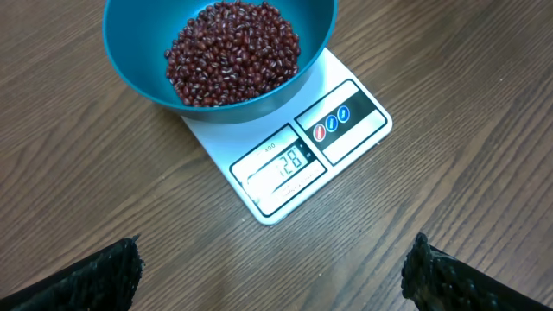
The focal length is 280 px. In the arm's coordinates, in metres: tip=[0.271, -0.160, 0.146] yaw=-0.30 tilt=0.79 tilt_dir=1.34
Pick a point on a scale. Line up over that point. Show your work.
Scale: pixel (279, 154)
Spot straight below the gripper: (287, 254)
Error right in the picture ≈ -0.006 m
Error up in the picture ≈ 0.083 m
Picture right, in the arm's axes = (cos(yaw), sin(yaw)) = (cos(-0.30), sin(-0.30)) = (0.955, -0.296)
Picture up, in the arm's axes = (-sin(yaw), cos(yaw)) = (0.296, 0.955)
Move = error right × picture right + error up × picture up = -0.006 × (0.955, -0.296) + 0.083 × (0.296, 0.955) = (0.019, 0.081) m
Target = tip + move = (0.271, -0.160) + (0.019, 0.081) = (0.290, -0.079) m
Length of the move = √(0.019² + 0.081²) = 0.083 m
Lined up before the move (within 0.02 m)? 0.083 ≥ 0.02, so no
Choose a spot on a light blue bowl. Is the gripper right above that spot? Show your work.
Light blue bowl: pixel (144, 22)
Spot straight below the gripper: (287, 254)
Error right in the picture ≈ -0.116 m
Error up in the picture ≈ 0.182 m
Picture right, in the arm's axes = (cos(yaw), sin(yaw)) = (cos(-0.30), sin(-0.30)) = (0.955, -0.296)
Picture up, in the arm's axes = (-sin(yaw), cos(yaw)) = (0.296, 0.955)
Move = error right × picture right + error up × picture up = -0.116 × (0.955, -0.296) + 0.182 × (0.296, 0.955) = (-0.057, 0.208) m
Target = tip + move = (0.271, -0.160) + (-0.057, 0.208) = (0.214, 0.048) m
Length of the move = √((-0.057)² + 0.208²) = 0.216 m
Lined up (within 0.02 m)? 0.216 ≥ 0.02, so no
